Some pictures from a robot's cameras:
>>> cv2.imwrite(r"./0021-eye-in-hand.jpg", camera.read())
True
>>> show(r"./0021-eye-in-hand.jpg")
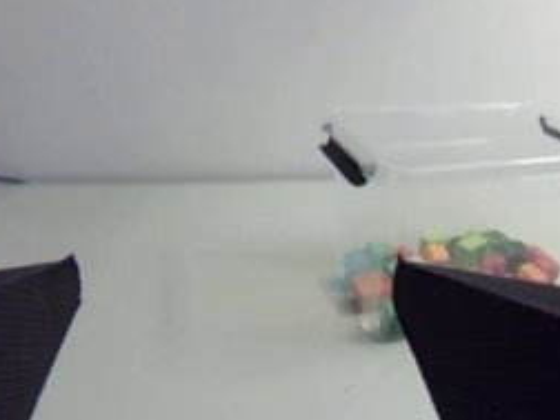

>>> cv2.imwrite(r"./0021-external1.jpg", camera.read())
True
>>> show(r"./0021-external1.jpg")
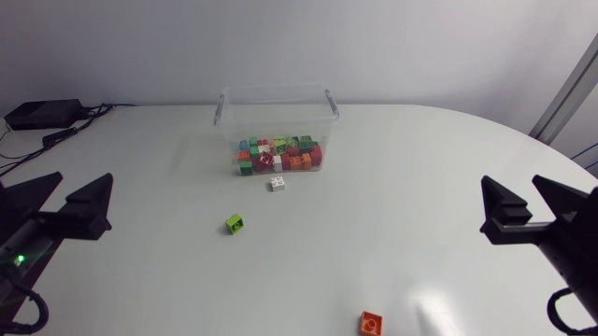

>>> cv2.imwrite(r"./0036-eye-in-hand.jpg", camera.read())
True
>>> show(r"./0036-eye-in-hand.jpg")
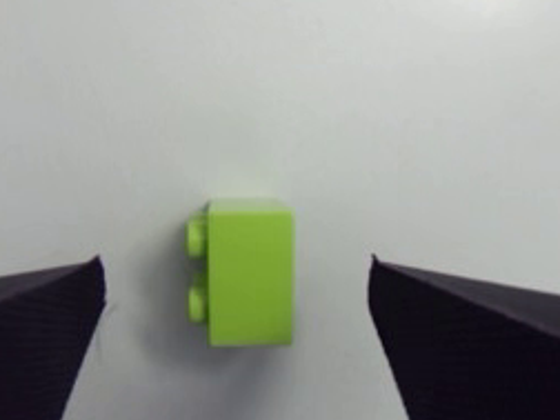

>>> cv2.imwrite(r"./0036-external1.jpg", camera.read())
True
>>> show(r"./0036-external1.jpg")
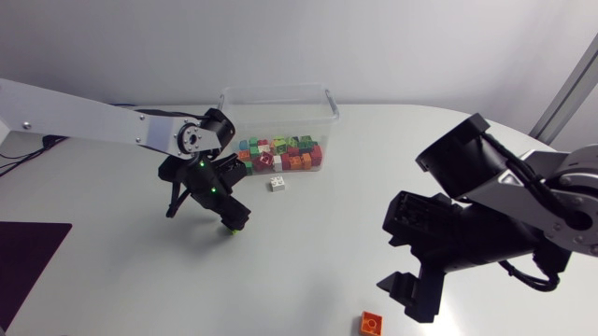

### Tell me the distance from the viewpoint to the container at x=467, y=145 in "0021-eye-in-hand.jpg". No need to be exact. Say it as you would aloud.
Fifty-six centimetres

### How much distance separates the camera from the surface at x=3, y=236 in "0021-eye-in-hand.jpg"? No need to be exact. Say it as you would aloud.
Sixty centimetres

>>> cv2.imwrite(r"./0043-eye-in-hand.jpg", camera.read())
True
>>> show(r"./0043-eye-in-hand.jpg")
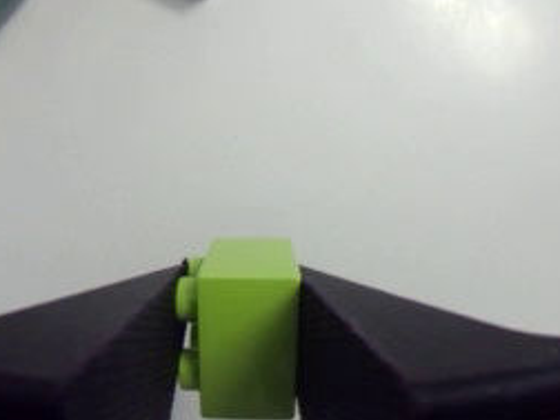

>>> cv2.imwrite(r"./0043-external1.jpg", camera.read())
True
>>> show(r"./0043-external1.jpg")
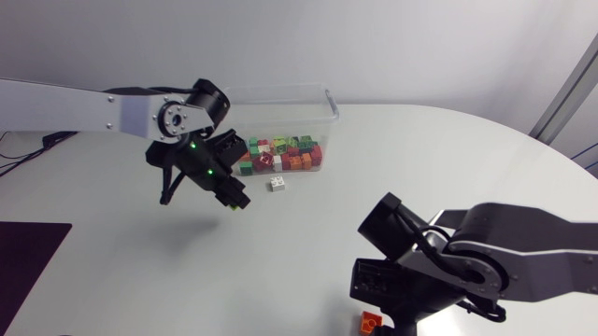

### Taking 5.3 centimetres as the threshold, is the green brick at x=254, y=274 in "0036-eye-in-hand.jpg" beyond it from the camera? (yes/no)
Yes

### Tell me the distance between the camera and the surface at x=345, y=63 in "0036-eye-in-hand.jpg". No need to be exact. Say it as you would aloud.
Fourteen centimetres

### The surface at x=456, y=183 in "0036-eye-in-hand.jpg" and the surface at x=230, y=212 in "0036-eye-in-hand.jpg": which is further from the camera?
The surface at x=456, y=183 in "0036-eye-in-hand.jpg"

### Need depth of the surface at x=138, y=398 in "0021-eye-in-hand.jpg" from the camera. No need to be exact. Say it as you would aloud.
Thirty-eight centimetres

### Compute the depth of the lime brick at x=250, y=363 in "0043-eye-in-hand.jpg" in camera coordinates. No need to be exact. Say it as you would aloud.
Ten centimetres

